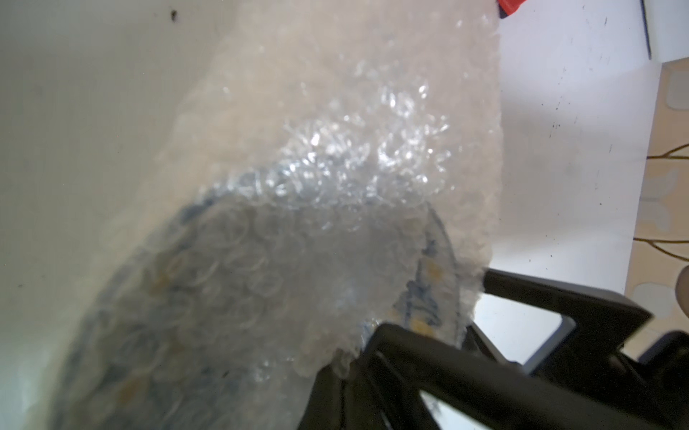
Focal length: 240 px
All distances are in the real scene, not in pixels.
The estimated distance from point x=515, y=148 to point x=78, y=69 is 10.2 inches.
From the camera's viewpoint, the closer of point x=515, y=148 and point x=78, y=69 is point x=78, y=69.
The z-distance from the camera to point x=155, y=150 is 3.4 inches.
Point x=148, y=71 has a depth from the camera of 3.3 inches.
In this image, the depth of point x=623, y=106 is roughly 12.4 inches.
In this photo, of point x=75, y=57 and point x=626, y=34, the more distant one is point x=626, y=34.
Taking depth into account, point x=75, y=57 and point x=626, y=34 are 19.7 inches apart.
